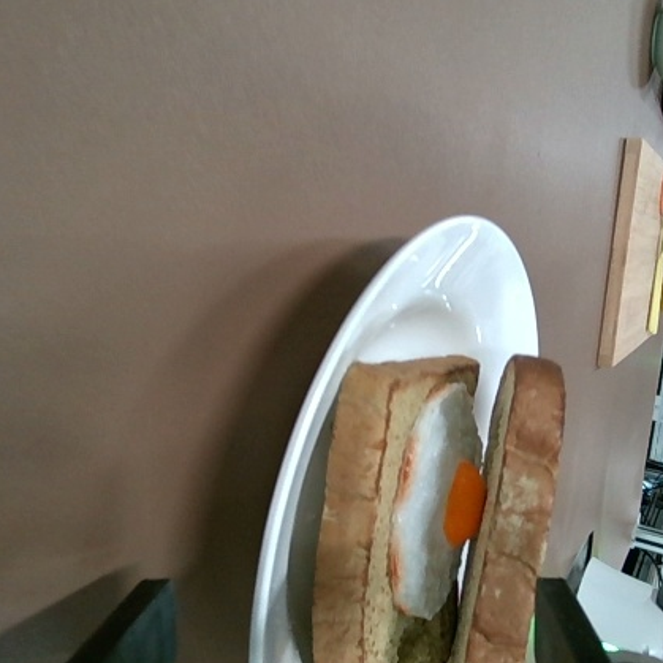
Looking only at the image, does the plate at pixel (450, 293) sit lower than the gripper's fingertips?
No.
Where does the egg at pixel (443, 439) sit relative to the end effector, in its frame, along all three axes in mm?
Move the gripper 28 millimeters to the right, 28 millimeters up and 61 millimeters forward.
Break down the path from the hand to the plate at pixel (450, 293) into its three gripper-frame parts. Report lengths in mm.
Travel 33 millimeters to the right, 81 millimeters up and 93 millimeters forward.
